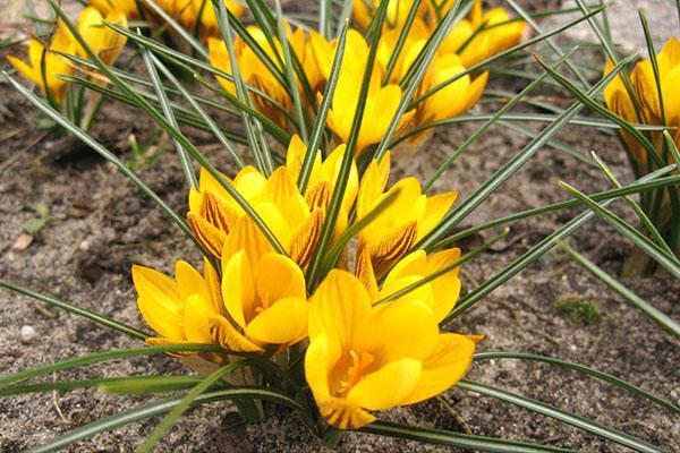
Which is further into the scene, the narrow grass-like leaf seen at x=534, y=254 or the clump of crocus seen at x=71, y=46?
clump of crocus
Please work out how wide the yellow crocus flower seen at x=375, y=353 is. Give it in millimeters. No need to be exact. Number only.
46
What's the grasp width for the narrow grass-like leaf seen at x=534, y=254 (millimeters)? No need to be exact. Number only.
4
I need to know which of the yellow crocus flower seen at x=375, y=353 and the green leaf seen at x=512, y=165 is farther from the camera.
green leaf
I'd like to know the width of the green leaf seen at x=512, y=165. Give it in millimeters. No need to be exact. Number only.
4
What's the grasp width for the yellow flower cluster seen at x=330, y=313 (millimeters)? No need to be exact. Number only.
105
